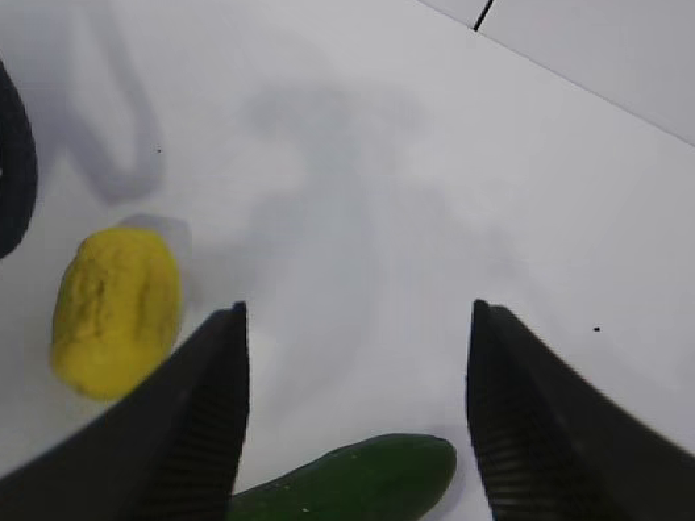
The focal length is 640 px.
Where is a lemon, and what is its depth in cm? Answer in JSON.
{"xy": [117, 307], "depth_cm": 24.0}
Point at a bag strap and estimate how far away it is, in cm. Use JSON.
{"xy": [17, 149], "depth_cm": 19.1}
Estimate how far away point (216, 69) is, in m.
0.376
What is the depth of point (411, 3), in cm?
45.0
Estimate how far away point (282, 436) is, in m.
0.270
